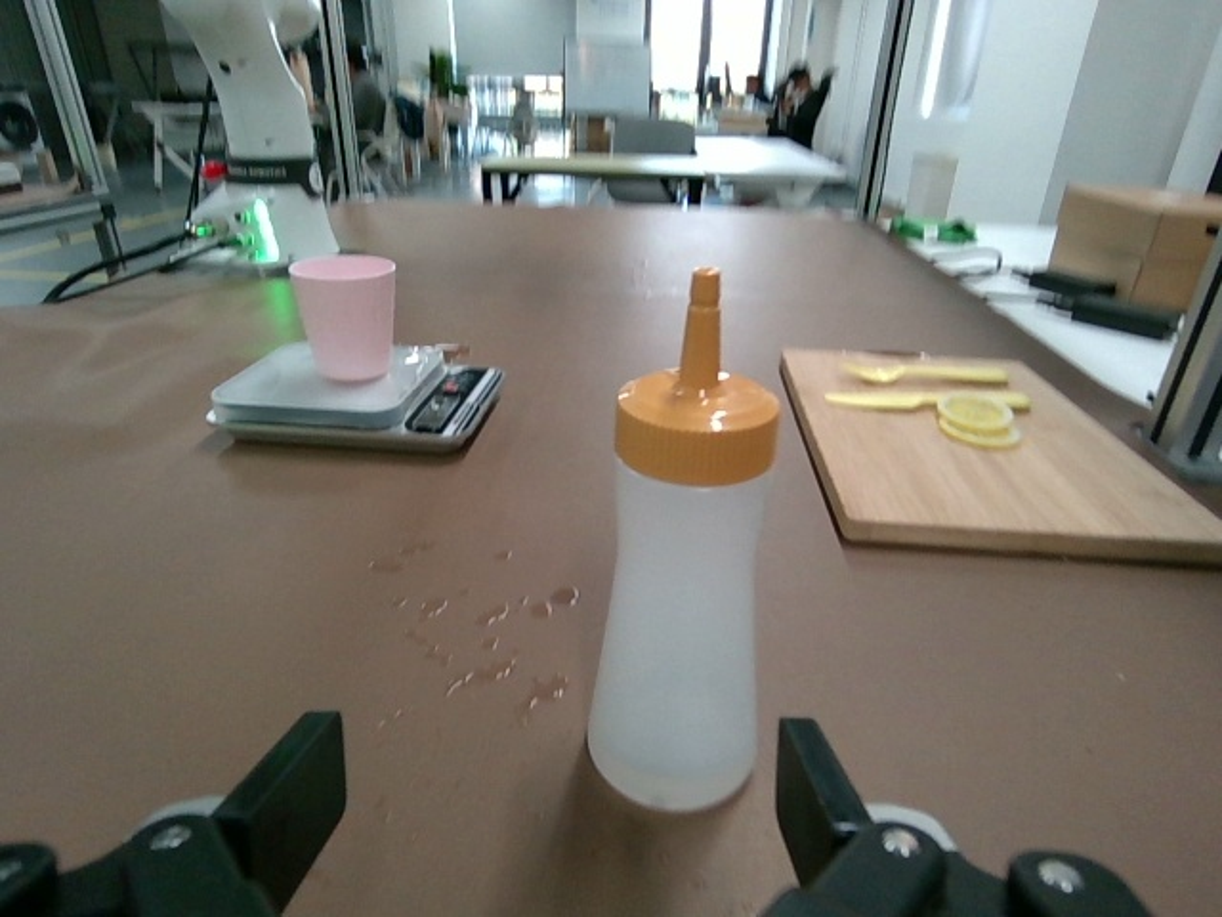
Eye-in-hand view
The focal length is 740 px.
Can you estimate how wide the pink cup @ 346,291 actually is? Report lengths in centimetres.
6.4 cm

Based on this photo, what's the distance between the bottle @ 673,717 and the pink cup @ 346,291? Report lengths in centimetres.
40.0 cm

